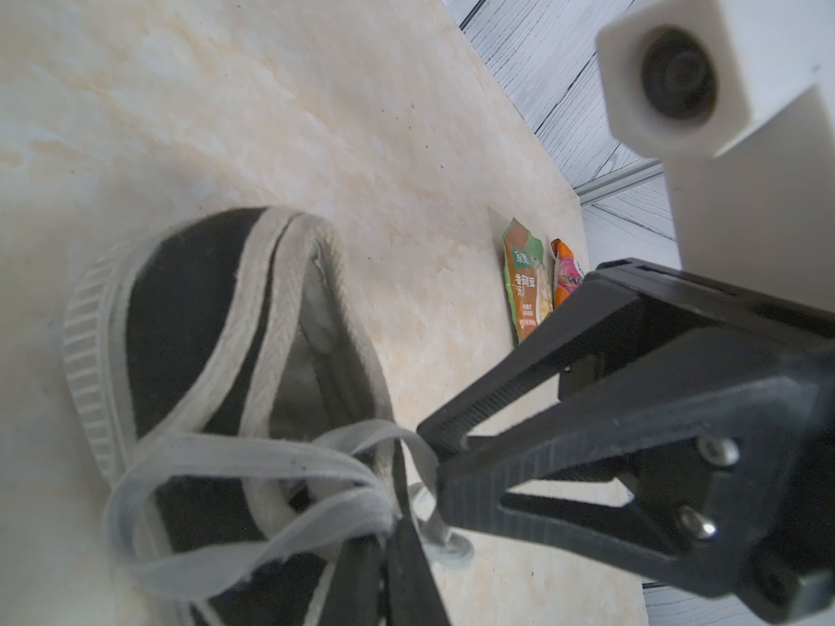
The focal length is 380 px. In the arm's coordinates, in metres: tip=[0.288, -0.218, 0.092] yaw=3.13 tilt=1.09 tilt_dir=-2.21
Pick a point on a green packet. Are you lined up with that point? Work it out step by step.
Green packet: pixel (523, 249)
Going straight down, the gripper lands at: (220, 502)
Offset right in the image ≈ 0.301 m
Offset up in the image ≈ 0.208 m
Image right, in the arm's axes = (cos(yaw), sin(yaw)) = (cos(3.13), sin(3.13)) = (-1.000, 0.012)
Image up, in the arm's axes = (-sin(yaw), cos(yaw)) = (-0.012, -1.000)
Move = offset right * image right + offset up * image up = 0.301 * (-1.000, 0.012) + 0.208 * (-0.012, -1.000) = (-0.303, -0.204) m
New position = tip + move = (0.288, -0.218) + (-0.303, -0.204) = (-0.015, -0.422) m
Distance to move = sqrt((-0.303)^2 + (-0.204)^2) = 0.365 m
Lined up (within 0.02 m)? 0.365 >= 0.02, so no
